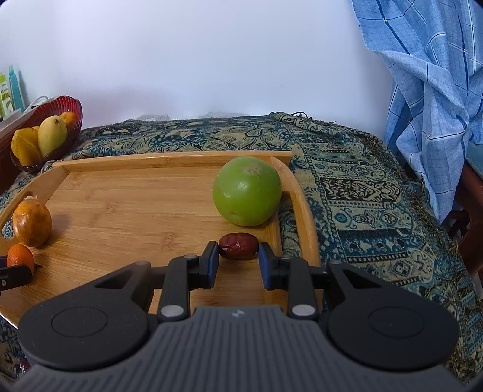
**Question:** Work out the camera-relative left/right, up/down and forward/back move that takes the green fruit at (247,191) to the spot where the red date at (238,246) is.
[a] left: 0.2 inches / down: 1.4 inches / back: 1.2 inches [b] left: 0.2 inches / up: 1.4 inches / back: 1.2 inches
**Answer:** [a]

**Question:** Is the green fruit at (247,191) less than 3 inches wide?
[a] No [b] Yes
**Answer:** [b]

